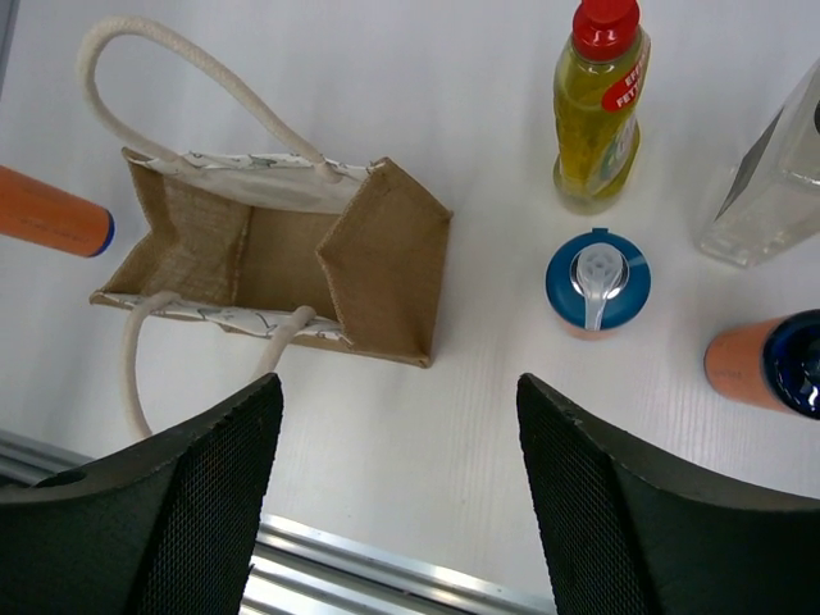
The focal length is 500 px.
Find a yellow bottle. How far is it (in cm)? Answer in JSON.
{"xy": [596, 109], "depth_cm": 26.9}
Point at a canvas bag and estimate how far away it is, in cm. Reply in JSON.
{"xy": [385, 268], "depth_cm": 38.0}
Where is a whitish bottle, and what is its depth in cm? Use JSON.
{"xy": [769, 194], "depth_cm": 25.0}
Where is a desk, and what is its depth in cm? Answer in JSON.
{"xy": [474, 437], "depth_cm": 42.3}
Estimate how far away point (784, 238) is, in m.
0.29
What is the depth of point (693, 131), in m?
0.39
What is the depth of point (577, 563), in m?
0.10
